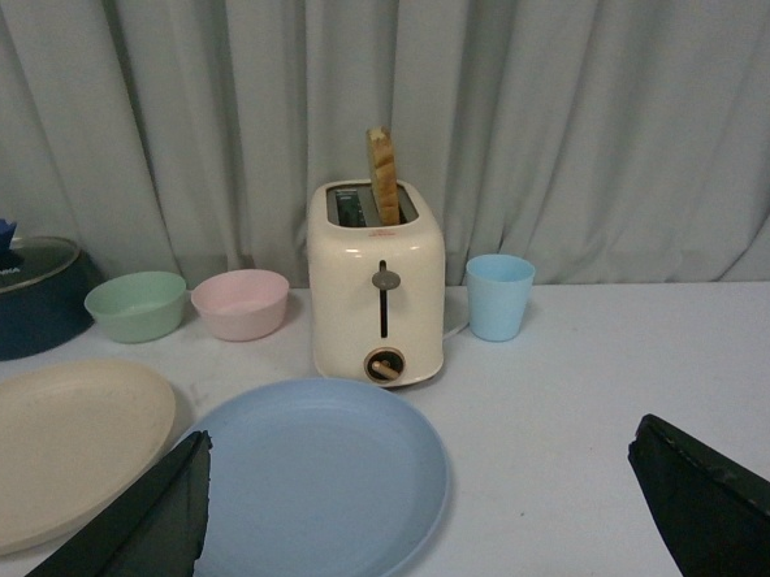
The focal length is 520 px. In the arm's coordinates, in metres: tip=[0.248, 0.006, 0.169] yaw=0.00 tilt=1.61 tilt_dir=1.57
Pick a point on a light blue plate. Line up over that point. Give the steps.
Light blue plate: pixel (312, 489)
Spot straight below the gripper: below the image
Error right in the image ≈ -0.053 m
Error up in the image ≈ 0.225 m
Image right, in the arm's axes = (cos(yaw), sin(yaw)) = (cos(0.00), sin(0.00)) = (1.000, 0.000)
Image up, in the arm's axes = (-sin(yaw), cos(yaw)) = (0.000, 1.000)
Move = error right · image right + error up · image up = -0.053 · (1.000, 0.000) + 0.225 · (0.000, 1.000) = (-0.053, 0.225) m
Goal = tip + move = (0.248, 0.006) + (-0.053, 0.225) = (0.195, 0.231) m
Length of the move = √((-0.053)² + 0.225²) = 0.231 m
Lined up already (within 0.02 m)? 0.231 ≥ 0.02, so no
